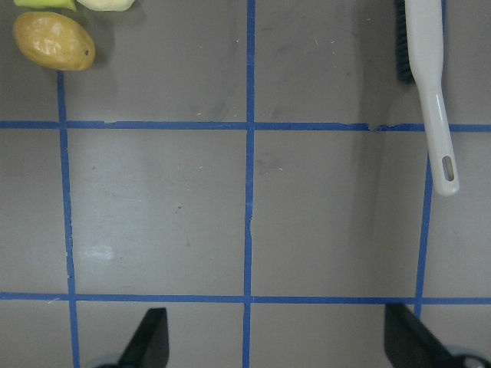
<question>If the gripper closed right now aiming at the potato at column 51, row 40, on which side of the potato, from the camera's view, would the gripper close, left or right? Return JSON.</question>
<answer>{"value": "right"}</answer>
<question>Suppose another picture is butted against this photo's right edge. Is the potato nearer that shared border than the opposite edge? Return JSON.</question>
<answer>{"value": "no"}</answer>
